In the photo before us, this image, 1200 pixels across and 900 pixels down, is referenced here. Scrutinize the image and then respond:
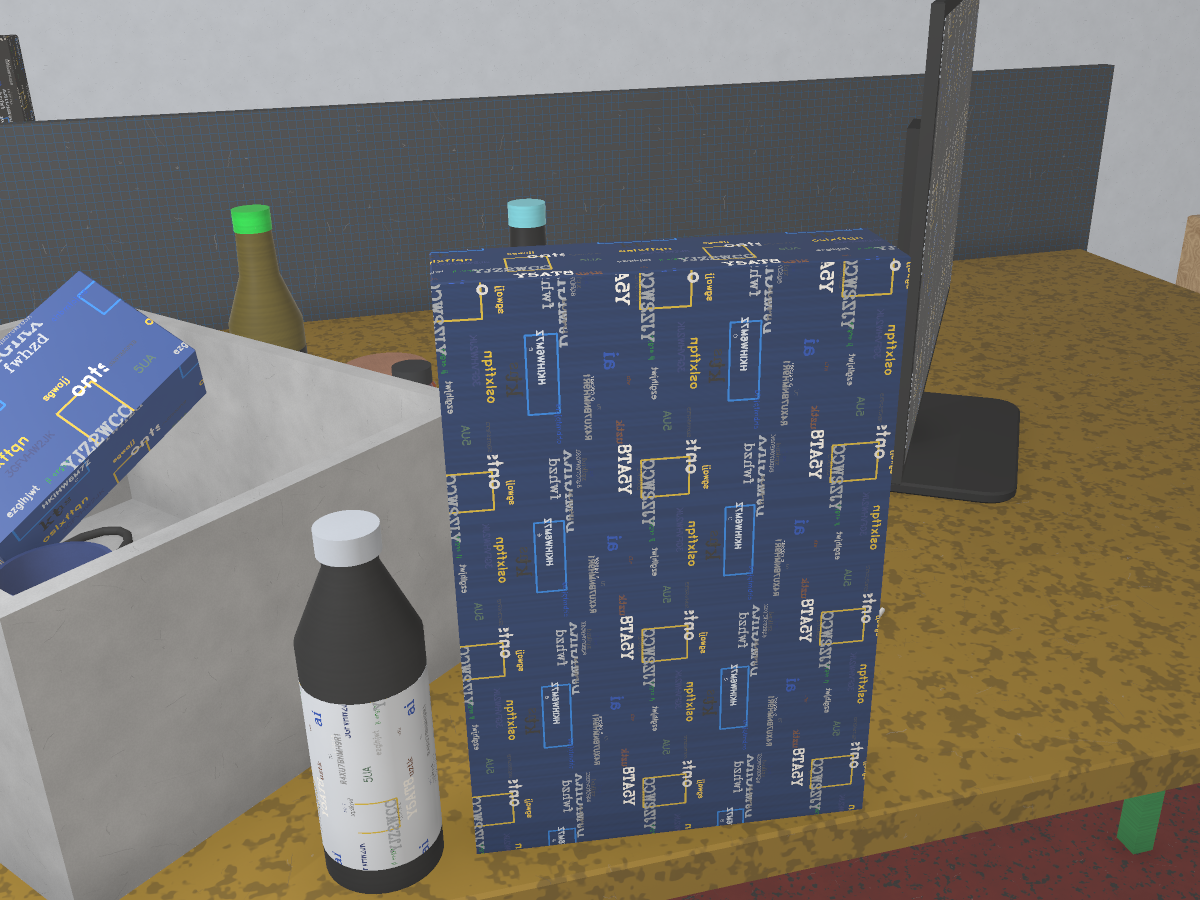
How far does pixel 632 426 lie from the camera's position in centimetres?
50.9

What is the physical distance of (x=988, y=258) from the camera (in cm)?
163.8

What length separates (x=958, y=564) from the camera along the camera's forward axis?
851 millimetres

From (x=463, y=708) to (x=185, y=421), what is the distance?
0.343 metres

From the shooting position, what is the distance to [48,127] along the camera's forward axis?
4.182 feet

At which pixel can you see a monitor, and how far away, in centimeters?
(948, 425), 106.4 centimeters

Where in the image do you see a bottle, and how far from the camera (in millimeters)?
(367, 713), 526 millimeters

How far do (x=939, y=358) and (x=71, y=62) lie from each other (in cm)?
283.9

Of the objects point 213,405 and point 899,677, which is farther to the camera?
point 213,405

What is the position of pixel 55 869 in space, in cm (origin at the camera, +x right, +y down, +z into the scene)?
(-25.5, 19.7, 54.8)

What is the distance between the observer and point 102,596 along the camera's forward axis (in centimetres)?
52.3

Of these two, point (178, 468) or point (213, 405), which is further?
point (178, 468)

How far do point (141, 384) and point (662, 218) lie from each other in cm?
88.4

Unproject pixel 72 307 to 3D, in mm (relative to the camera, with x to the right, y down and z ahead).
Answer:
(-338, -91, 748)

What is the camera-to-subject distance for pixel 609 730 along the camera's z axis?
57.2 centimetres

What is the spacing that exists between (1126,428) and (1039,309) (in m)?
0.375

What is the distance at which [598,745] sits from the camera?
1.885 feet

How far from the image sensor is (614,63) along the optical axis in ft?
11.782

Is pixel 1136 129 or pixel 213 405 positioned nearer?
pixel 213 405
